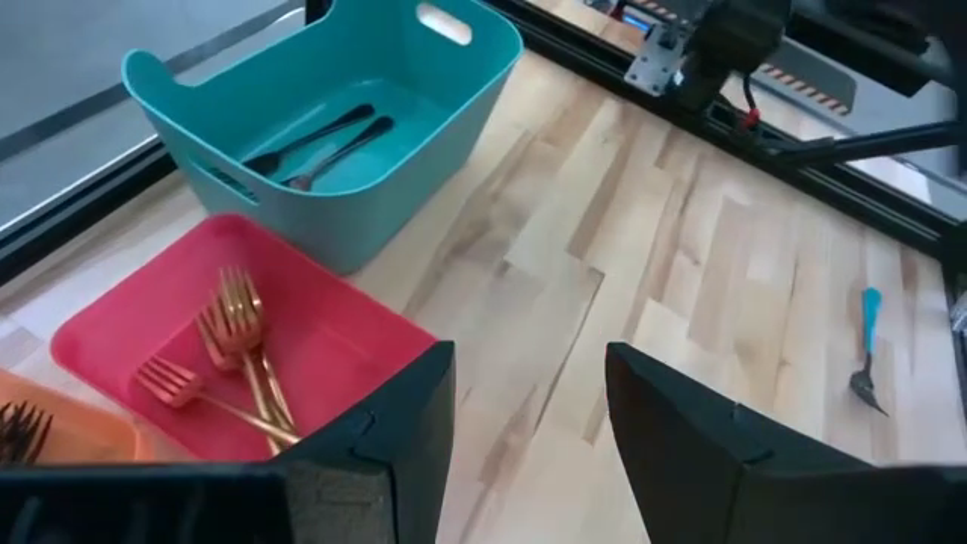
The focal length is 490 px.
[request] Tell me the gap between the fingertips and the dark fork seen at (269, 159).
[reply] Close to 39.6 cm.
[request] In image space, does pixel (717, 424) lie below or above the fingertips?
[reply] In the photo, pixel (717, 424) is below the fingertips.
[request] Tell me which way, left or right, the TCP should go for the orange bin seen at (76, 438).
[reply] Should be left.
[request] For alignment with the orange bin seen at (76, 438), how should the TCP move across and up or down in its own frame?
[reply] The gripper should go 25.3 cm left and 13.2 cm down.
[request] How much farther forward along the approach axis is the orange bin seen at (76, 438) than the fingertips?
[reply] Roughly 13.8 cm.
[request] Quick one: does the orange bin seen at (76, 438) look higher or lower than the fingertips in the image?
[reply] In the image, the orange bin seen at (76, 438) appears lower than the fingertips.
